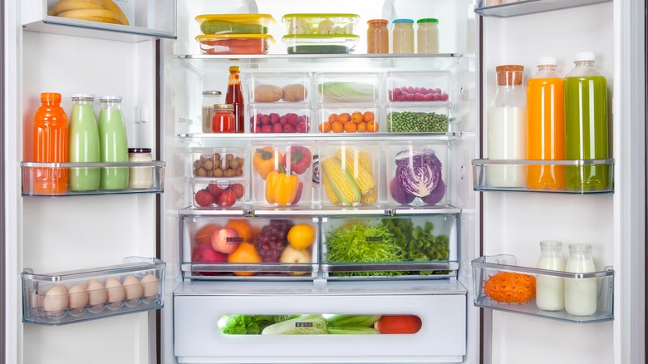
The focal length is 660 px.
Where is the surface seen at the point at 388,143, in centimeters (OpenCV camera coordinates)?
(28, -17, 282)

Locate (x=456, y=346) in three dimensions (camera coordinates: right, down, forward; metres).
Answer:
(0.52, 0.65, 2.58)

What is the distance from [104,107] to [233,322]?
103 cm

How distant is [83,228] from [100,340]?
0.41 meters

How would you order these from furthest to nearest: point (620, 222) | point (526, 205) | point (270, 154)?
point (270, 154) → point (526, 205) → point (620, 222)

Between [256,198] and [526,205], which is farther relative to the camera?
[256,198]

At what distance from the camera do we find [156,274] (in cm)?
235

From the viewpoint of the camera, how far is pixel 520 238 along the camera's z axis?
238 centimetres

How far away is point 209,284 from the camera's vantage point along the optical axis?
273cm

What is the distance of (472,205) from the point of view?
2.48 meters

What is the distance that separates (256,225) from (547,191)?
4.03 ft

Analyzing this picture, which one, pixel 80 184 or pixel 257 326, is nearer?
pixel 80 184

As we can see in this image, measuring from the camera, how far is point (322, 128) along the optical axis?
2787mm

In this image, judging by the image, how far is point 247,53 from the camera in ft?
8.84

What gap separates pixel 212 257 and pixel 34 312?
82 cm

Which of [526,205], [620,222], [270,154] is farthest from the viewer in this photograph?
[270,154]

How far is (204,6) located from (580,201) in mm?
1772

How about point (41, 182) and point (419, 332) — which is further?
point (419, 332)

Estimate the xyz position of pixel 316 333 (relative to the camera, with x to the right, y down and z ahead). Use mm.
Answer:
(-32, 611, 2641)

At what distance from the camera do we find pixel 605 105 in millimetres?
2006

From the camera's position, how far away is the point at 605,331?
215cm

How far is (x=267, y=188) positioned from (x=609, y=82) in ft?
4.55

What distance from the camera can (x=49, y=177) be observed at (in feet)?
6.70
